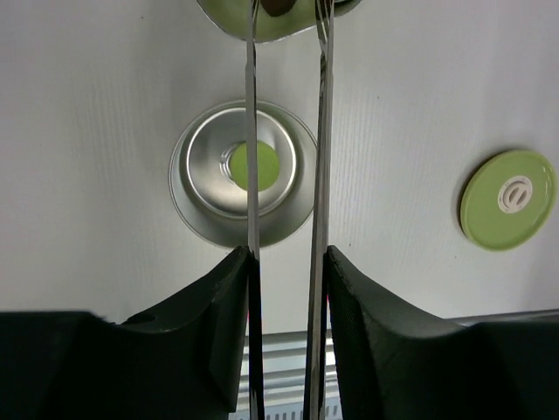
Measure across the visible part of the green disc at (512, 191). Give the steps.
True size: about 11.3 cm
Endpoints: (479, 245), (537, 153)
Size in the image = sqrt((537 - 479)^2 + (245 - 153)^2) = 109 px
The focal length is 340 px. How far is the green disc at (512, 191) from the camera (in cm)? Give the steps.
Depth = focal length * true size / size in the image = 340 * 11.3 / 109 = 35.2 cm
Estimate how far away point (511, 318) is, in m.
0.45
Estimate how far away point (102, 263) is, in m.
0.32
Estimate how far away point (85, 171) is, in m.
0.29
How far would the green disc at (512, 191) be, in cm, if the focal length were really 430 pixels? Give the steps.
Depth = focal length * true size / size in the image = 430 * 11.3 / 109 = 44.6 cm
